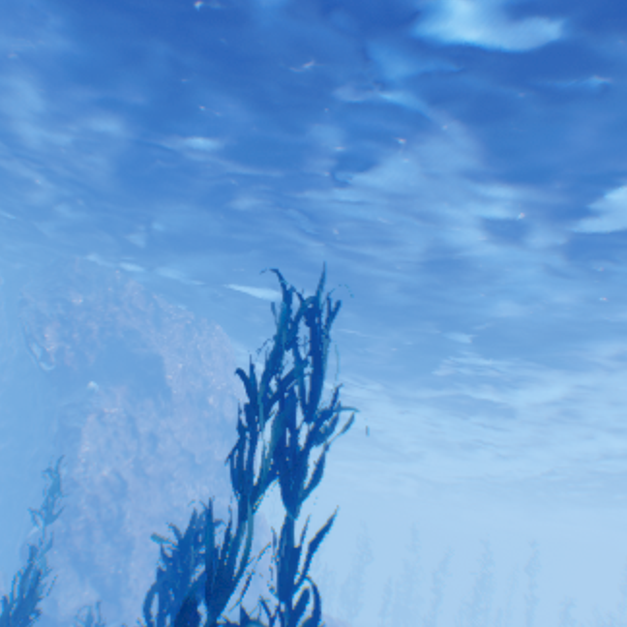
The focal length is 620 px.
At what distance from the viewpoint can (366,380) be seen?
1134 inches

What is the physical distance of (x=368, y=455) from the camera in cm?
4816

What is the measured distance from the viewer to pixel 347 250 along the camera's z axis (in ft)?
56.5

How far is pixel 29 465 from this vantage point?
73.6ft

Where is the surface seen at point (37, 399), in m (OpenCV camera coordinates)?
(-10.86, 3.37, 23.10)

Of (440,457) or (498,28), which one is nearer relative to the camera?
(498,28)

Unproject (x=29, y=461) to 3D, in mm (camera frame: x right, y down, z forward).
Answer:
(-10924, 5672, 22554)

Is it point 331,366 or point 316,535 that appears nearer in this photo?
point 316,535

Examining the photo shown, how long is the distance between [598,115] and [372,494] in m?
66.6

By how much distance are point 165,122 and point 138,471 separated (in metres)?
12.1

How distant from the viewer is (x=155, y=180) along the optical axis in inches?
610

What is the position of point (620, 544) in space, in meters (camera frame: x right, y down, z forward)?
(31.06, 23.89, 67.32)

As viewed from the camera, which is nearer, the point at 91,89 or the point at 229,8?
the point at 229,8

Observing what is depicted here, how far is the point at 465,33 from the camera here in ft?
32.4

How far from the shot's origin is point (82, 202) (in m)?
17.3

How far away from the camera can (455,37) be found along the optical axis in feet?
32.7

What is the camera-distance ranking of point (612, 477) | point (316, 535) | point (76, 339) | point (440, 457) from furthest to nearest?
point (440, 457), point (612, 477), point (76, 339), point (316, 535)

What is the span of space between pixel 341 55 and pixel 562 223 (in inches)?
259

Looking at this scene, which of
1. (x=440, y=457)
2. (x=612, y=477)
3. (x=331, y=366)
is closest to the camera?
(x=331, y=366)

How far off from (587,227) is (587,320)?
517 centimetres

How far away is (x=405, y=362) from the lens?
25.3 meters

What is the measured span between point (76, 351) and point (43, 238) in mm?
4018

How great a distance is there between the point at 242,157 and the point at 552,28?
6725 millimetres
